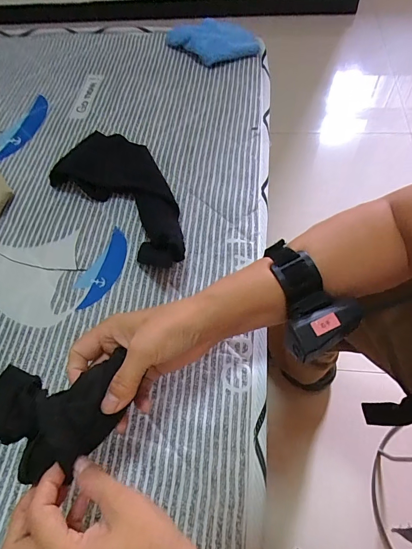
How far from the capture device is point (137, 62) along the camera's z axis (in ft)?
2.221

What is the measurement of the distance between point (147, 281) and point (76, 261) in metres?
0.098

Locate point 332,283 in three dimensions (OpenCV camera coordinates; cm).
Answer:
(11.1, 0.8, 31.2)

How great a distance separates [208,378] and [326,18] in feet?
6.429

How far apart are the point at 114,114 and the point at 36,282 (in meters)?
0.323

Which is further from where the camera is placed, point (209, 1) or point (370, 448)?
point (209, 1)

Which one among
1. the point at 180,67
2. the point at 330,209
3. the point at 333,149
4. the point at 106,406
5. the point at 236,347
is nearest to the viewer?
the point at 106,406

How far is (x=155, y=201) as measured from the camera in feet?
1.532

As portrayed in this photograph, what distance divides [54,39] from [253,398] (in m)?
0.833

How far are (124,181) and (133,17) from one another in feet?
6.589

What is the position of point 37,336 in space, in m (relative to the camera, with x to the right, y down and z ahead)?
(-0.191, 0.071, 0.403)

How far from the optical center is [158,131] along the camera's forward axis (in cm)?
56.1

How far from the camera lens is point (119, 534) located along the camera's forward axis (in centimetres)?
22.0

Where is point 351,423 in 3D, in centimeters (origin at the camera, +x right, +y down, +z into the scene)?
(29.8, 30.4, 72.6)

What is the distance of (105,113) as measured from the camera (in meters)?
0.601

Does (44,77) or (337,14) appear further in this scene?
(337,14)

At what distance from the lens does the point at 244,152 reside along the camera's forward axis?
20.61 inches

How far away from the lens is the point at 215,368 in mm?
369

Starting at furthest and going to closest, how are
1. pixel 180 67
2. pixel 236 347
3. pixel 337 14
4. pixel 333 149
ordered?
pixel 337 14
pixel 333 149
pixel 180 67
pixel 236 347

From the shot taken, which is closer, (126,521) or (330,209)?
(126,521)

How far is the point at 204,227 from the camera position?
45.9 cm

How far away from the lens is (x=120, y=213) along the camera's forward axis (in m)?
0.483

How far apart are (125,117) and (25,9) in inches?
77.20
